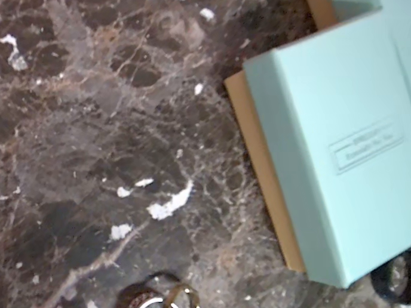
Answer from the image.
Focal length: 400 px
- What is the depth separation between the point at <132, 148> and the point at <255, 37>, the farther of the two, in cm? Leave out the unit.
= 3.8
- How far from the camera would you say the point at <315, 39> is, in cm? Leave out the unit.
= 16.0
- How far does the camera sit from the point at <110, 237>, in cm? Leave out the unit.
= 14.2
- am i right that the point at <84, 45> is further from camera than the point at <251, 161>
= no
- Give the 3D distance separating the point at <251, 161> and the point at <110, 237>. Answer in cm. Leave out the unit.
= 6.7
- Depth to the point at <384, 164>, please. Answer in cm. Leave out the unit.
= 17.2
